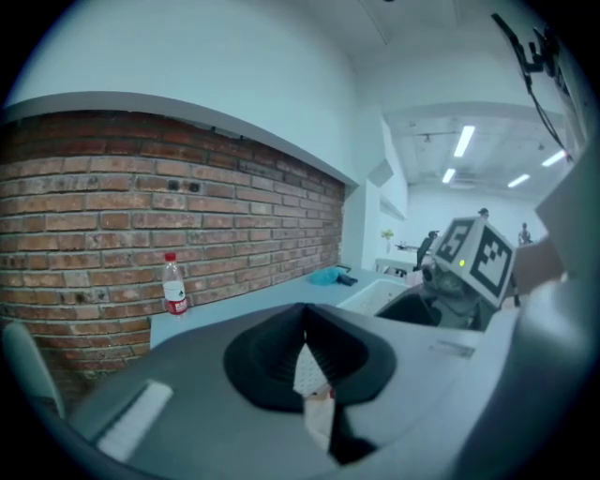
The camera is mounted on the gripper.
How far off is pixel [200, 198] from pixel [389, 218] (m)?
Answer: 3.163
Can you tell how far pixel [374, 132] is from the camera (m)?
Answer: 0.926
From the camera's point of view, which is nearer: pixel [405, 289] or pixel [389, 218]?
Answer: pixel [405, 289]
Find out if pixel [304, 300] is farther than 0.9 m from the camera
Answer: No.
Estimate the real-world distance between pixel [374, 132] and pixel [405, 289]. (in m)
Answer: 1.217
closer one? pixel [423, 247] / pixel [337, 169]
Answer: pixel [337, 169]
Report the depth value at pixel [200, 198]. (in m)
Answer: 0.432
